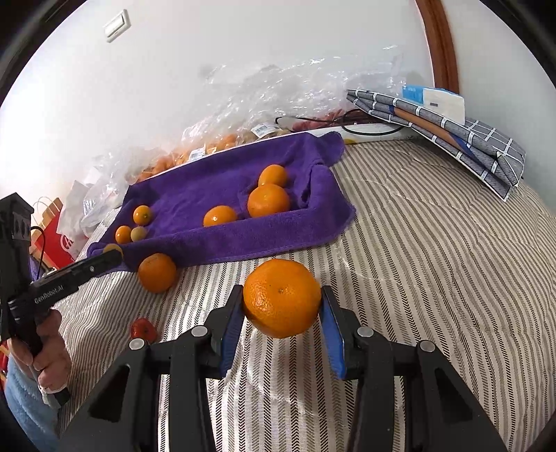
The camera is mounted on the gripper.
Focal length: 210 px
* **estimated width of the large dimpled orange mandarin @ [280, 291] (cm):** 4.0
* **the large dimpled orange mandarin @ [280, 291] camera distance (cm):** 10.1
